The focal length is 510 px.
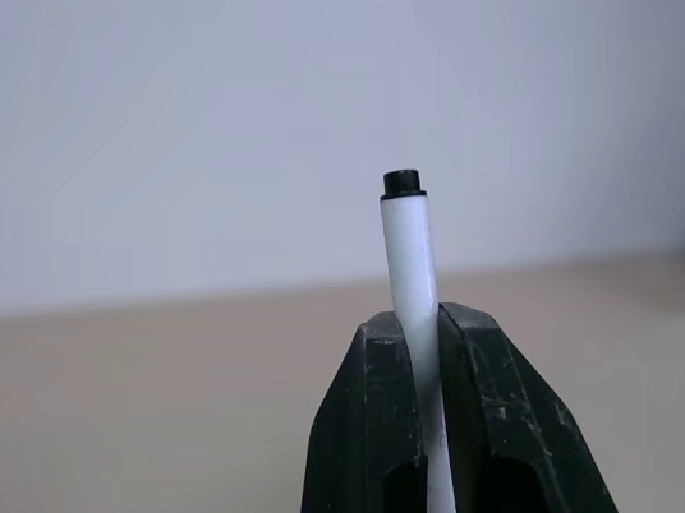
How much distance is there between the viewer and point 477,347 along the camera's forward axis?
7.4 centimetres

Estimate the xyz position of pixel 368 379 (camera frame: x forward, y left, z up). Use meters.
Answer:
(0.069, -0.004, -0.017)

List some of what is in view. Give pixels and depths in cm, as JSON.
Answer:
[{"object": "black cap", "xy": [403, 184], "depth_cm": 9.4}]

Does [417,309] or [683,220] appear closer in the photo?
[417,309]

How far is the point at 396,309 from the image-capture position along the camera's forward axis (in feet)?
0.309

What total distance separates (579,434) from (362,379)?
0.029m

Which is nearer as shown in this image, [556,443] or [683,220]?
[556,443]

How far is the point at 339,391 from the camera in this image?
0.071m

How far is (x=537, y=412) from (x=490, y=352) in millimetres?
12

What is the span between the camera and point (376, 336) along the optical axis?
8.0 centimetres

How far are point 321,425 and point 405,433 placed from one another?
0.039 ft

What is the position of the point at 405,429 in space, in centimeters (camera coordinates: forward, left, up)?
(6.2, -0.8, -2.2)

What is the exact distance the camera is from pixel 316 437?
65 mm

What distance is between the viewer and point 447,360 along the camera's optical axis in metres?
0.084

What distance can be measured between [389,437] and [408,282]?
3.7 centimetres

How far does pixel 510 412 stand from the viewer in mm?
63

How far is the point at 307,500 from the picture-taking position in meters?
0.059
